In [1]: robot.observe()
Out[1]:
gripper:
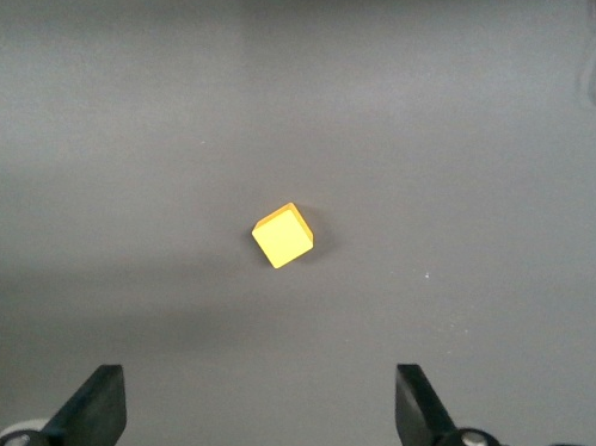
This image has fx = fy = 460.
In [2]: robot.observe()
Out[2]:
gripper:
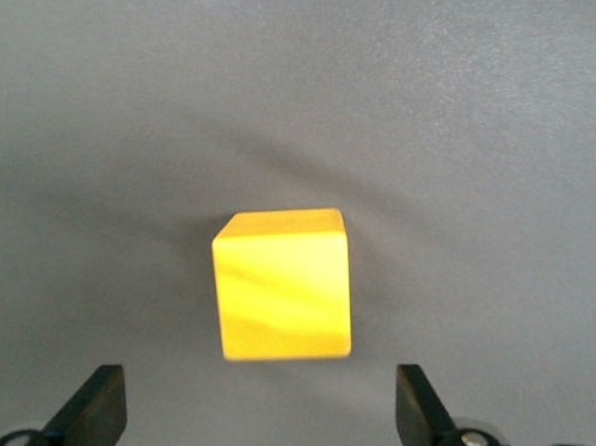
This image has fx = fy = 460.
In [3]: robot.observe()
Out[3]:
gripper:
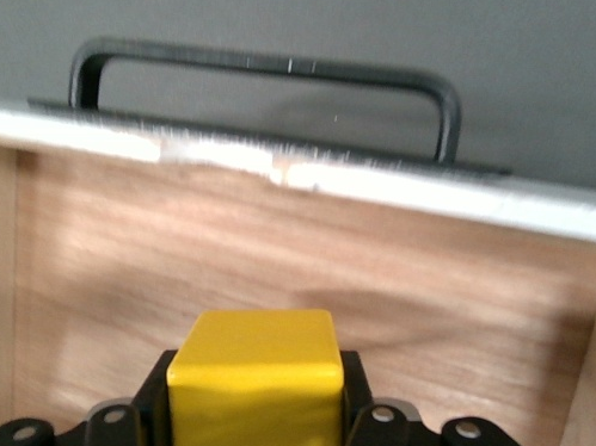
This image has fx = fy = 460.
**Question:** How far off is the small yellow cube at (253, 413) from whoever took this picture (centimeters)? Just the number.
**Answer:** 14

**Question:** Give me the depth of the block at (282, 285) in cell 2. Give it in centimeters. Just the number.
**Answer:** 18

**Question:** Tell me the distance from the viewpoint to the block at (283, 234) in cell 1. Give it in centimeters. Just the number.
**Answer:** 51

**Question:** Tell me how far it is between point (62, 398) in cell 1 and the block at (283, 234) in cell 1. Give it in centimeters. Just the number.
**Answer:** 39

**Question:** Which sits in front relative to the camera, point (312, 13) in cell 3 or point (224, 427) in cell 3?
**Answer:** point (224, 427) in cell 3

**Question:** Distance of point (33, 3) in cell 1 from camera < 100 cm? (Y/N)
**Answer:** Y

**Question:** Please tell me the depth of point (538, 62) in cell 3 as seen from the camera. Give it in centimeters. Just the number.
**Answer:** 28

